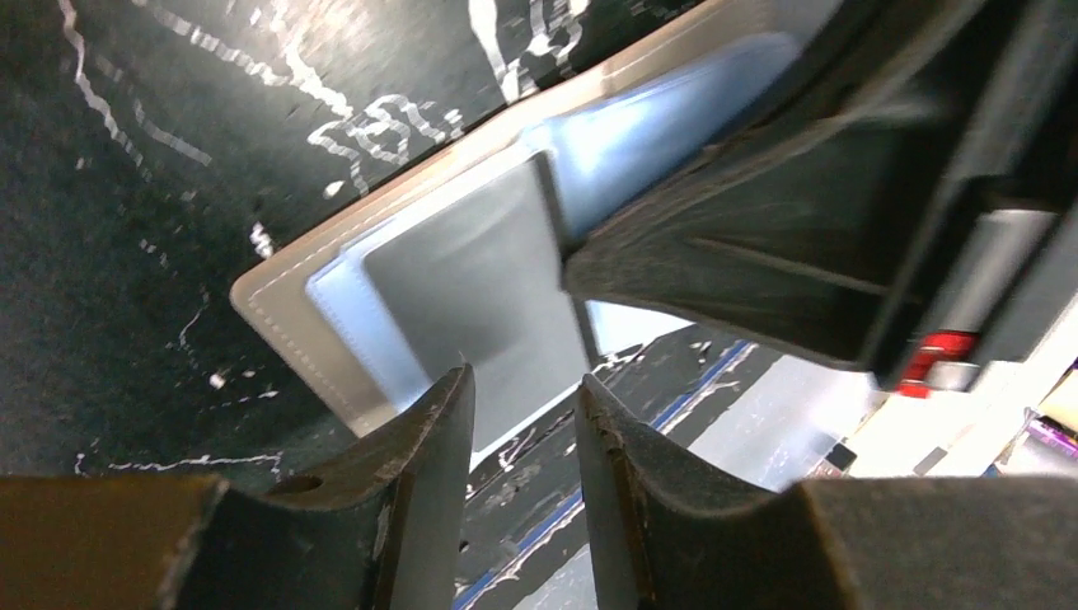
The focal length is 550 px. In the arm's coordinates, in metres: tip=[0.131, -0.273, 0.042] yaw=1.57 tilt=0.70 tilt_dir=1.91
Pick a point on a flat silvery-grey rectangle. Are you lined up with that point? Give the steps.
Flat silvery-grey rectangle: at (464, 299)
Spot straight below the gripper: (481, 340)
Offset right in the picture: about -0.004 m
Offset up in the picture: about 0.016 m
Picture right, in the arm's axes = (cos(yaw), sin(yaw)) = (cos(1.57), sin(1.57)) = (0.001, 1.000)
Picture up, in the arm's axes = (-sin(yaw), cos(yaw)) = (-1.000, 0.001)
Move = offset right * picture right + offset up * picture up = -0.004 * (0.001, 1.000) + 0.016 * (-1.000, 0.001) = (-0.016, -0.004) m
Goal = tip + move = (0.131, -0.273) + (-0.016, -0.004) = (0.115, -0.277) m
Distance to move = sqrt((-0.016)^2 + (-0.004)^2) = 0.016 m
Lined up (within 0.02 m)? 0.016 < 0.02, so yes
